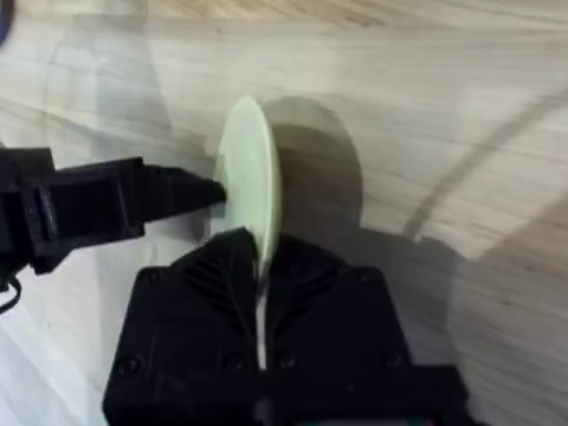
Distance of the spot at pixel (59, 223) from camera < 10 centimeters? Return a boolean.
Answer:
False
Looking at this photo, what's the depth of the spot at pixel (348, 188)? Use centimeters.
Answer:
About 21.8 centimeters
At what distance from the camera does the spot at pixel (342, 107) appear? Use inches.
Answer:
About 8.5 inches
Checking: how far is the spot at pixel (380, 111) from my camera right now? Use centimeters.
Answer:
About 20.5 centimeters
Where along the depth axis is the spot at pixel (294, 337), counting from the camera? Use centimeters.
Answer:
About 12.3 centimeters
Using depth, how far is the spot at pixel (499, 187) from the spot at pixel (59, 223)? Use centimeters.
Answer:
About 19.6 centimeters
